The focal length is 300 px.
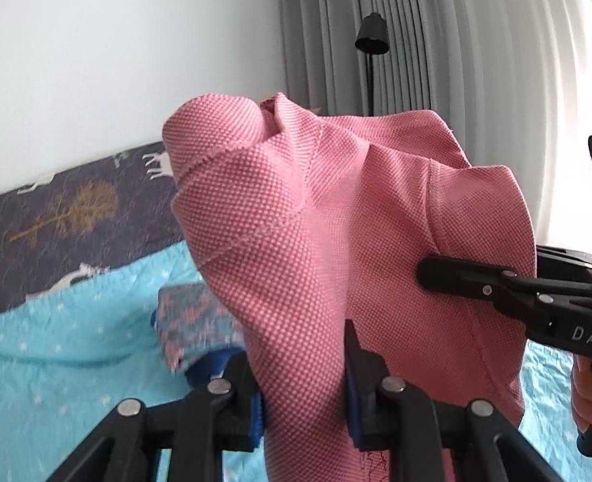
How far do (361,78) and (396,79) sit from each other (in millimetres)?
182

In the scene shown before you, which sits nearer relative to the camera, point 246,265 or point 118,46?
point 246,265

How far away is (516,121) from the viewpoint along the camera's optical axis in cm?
87.3

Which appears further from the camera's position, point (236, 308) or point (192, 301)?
point (192, 301)

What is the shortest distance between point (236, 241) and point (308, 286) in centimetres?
2.6

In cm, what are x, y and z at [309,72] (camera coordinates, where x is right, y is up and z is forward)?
(6.4, 88.3, 139.6)

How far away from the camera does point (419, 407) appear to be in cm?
6.5

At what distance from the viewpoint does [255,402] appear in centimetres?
7.7

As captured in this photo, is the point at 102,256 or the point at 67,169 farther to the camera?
the point at 67,169

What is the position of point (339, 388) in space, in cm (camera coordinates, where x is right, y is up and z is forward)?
(1.4, -4.7, 8.7)

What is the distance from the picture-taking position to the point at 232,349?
1.160 feet

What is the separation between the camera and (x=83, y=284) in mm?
633

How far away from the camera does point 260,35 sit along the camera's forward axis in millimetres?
1370

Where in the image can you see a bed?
[26,384]

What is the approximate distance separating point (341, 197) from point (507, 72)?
124.4 centimetres

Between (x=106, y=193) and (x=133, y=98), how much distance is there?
1.574ft

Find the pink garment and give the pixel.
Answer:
(317, 248)

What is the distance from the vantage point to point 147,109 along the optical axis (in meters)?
1.10

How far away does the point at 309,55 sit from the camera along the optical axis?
1373 millimetres
